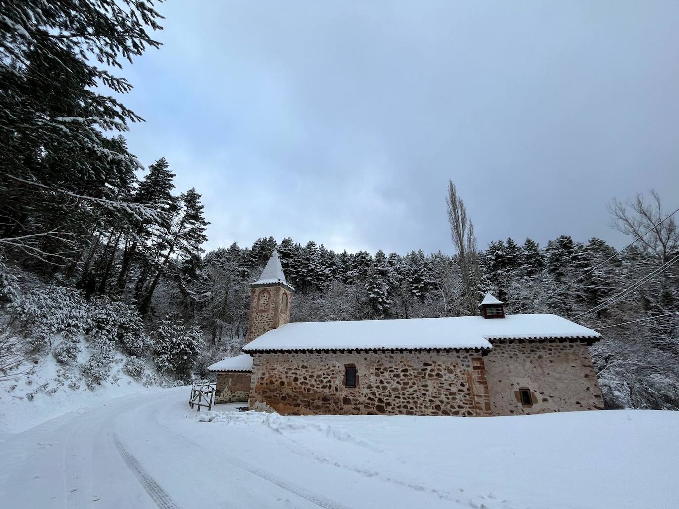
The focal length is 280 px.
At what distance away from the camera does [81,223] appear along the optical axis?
695 cm

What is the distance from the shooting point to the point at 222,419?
9.48 m

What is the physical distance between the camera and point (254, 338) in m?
17.2

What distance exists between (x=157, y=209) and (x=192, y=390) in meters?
9.65

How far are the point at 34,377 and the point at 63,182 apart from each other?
37.1ft

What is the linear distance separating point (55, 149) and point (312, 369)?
1123 centimetres

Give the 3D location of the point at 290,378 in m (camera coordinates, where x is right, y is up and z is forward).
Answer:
(-2.27, -5.80, 12.94)

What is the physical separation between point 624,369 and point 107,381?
94.9 ft

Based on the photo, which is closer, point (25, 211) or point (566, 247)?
point (25, 211)

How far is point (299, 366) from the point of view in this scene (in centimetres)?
1297

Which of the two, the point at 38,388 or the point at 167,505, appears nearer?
the point at 167,505

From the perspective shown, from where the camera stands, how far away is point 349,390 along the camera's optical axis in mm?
12055

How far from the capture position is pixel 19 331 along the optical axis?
27.0 feet

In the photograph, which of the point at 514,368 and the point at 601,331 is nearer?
the point at 514,368

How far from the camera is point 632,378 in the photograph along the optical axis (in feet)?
45.3

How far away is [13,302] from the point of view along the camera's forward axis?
12219mm

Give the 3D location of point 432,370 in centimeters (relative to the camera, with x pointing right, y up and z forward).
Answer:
(380, -474, 1136)

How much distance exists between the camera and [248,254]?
148ft

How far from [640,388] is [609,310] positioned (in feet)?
22.5

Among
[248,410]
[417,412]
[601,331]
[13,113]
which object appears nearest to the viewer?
[13,113]

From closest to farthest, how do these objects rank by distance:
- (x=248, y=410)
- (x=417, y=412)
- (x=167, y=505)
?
(x=167, y=505)
(x=417, y=412)
(x=248, y=410)

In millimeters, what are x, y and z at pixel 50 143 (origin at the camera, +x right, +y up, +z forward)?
(-5791, 2229, 5551)

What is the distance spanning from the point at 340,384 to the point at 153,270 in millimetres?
20855
